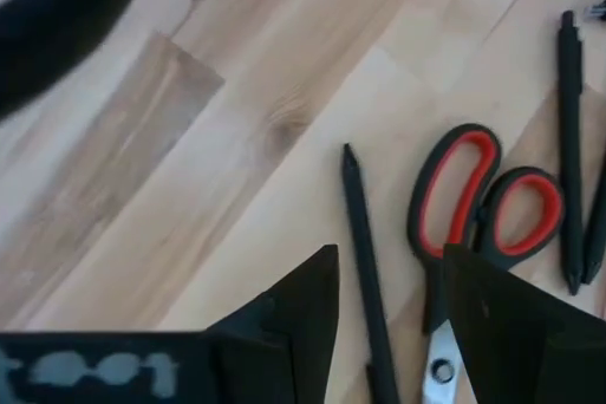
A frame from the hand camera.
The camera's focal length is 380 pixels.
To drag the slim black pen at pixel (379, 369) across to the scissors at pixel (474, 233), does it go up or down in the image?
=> up
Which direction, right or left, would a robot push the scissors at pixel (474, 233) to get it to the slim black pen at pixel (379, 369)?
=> left
